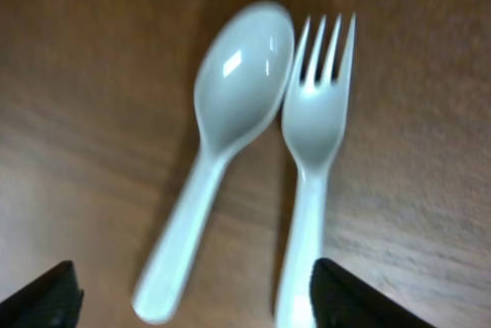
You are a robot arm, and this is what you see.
Q1. Report the distance the white plastic fork near (315, 106) lies ahead of the fingertips along the gripper's heading.
A) 5.4 cm B) 11.9 cm
A1. A

Q2. Could you tell me the side and height adjustment to line the gripper up with the white plastic fork near (315, 106)?
A) right 4.6 cm / down 3.5 cm B) right 4.6 cm / up 3.5 cm C) left 4.6 cm / down 3.5 cm D) left 4.6 cm / up 3.5 cm
A2. B

